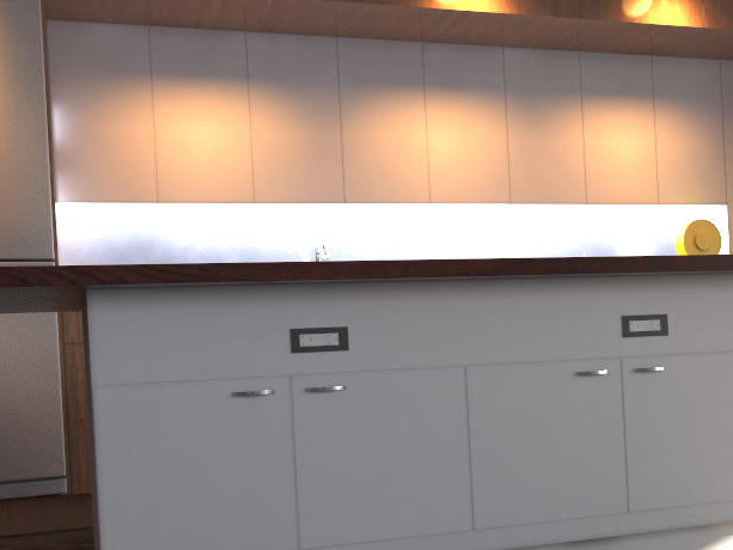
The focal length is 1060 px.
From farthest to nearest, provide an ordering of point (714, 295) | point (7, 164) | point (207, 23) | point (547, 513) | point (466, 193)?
point (466, 193) → point (207, 23) → point (7, 164) → point (714, 295) → point (547, 513)

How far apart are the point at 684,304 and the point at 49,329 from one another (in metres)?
2.82

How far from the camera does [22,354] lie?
4725mm

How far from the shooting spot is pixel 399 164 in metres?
5.90

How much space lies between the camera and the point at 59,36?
5486 mm

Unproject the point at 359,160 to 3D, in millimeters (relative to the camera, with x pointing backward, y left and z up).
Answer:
(-5839, 34, 614)

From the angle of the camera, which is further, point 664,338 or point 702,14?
point 702,14

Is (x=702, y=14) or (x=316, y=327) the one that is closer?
(x=316, y=327)

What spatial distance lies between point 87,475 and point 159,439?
214cm

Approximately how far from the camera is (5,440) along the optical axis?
466 cm

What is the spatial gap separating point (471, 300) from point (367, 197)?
2794mm

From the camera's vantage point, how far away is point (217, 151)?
5636 mm

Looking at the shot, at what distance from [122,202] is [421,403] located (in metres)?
2.91

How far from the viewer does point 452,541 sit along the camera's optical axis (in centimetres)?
302

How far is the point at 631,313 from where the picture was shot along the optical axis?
10.6 ft

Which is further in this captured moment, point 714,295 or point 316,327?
point 714,295

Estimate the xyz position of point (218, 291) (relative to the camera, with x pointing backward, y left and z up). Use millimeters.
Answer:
(-2909, 397, -46)

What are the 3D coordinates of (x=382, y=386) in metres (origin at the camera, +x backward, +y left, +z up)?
(-3.00, -0.04, -0.32)

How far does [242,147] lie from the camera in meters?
5.67

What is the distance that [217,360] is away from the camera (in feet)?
9.48

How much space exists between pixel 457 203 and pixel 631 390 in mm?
2872

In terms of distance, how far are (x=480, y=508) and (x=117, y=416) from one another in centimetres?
105

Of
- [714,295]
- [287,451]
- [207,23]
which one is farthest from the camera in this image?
[207,23]
